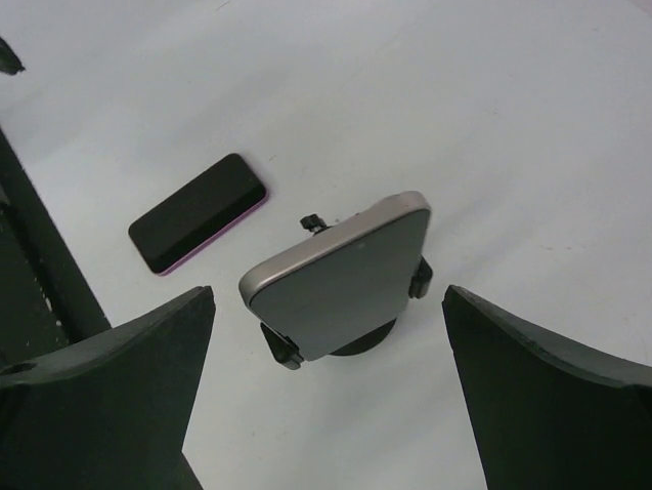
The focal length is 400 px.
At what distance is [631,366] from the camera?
7.5cm

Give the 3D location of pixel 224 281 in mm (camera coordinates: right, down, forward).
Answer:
(-103, 37, 409)

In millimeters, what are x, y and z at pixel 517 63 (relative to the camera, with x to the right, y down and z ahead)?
(224, -212, 461)

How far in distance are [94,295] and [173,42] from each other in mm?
328

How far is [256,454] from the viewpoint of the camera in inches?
14.04

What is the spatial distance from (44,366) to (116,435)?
0.020 m

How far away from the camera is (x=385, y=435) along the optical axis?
0.353 m

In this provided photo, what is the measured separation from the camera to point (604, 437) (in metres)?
0.062

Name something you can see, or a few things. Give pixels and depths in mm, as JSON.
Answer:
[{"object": "silver phone", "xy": [342, 274], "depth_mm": 149}]

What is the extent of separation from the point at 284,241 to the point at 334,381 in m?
0.148

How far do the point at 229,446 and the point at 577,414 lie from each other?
1.166 ft

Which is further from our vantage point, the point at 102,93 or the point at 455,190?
the point at 102,93

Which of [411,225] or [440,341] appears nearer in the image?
[411,225]

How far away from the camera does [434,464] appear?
34.2cm

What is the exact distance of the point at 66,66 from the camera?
0.512m

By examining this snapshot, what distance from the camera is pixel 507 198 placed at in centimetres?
41.2

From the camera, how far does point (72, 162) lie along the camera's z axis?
467 mm

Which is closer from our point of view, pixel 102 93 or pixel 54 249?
pixel 54 249
